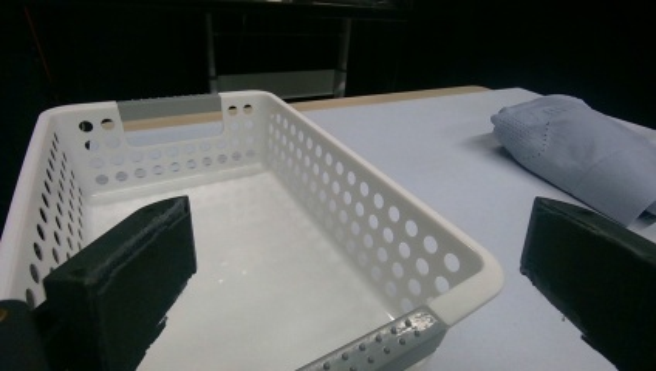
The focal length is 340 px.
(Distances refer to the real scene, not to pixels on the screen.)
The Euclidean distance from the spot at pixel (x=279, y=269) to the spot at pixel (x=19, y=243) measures 140 mm.
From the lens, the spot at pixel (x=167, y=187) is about 301 mm away.
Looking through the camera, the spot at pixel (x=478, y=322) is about 207 mm away.
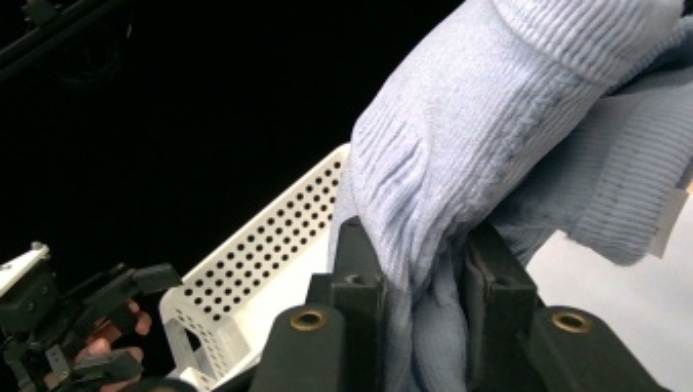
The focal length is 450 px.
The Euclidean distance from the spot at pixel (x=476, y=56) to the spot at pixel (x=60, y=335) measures 406 mm.
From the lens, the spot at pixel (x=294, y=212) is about 508 mm away.
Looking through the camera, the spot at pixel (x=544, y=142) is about 82 mm away.
